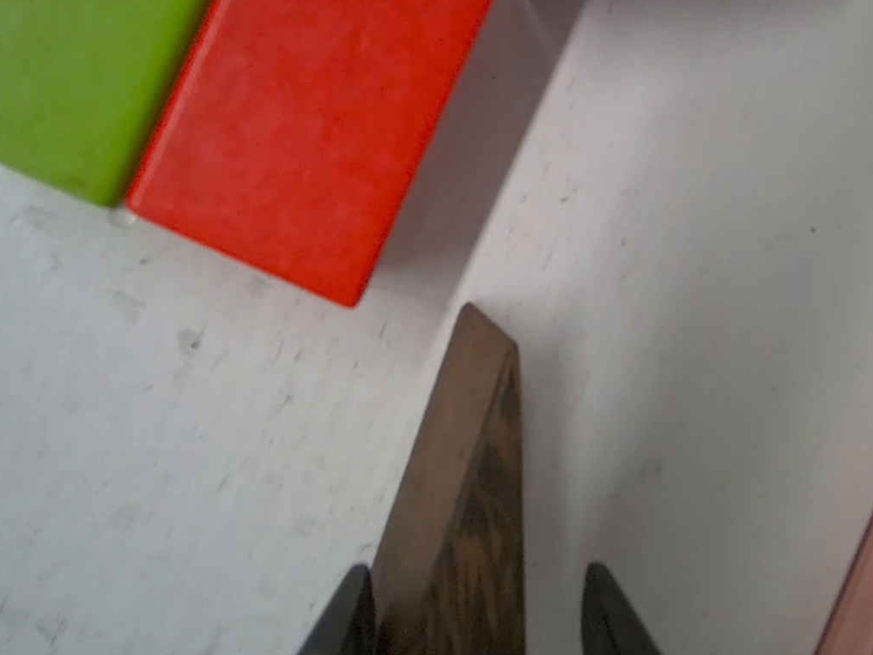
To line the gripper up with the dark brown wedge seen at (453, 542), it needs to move 4mm to the left.
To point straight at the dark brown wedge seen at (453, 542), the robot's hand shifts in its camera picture up.
